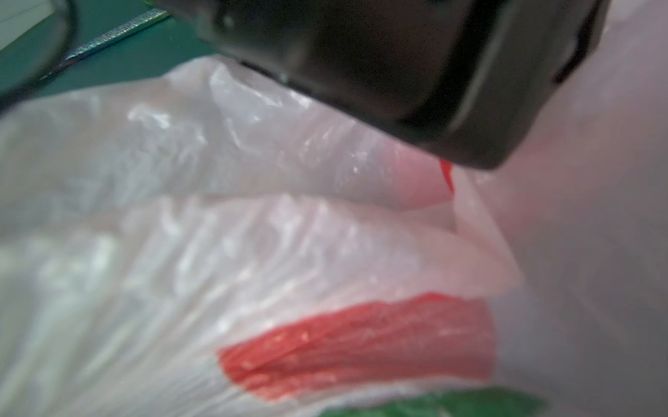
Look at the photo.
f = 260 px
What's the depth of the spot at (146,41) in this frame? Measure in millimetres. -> 258 mm.
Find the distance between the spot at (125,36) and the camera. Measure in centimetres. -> 26.6 cm.
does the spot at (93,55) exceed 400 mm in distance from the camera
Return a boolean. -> False
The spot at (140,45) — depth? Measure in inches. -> 10.2 in.
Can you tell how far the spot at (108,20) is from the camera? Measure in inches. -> 11.1 in.
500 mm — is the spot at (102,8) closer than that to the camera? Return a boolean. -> True
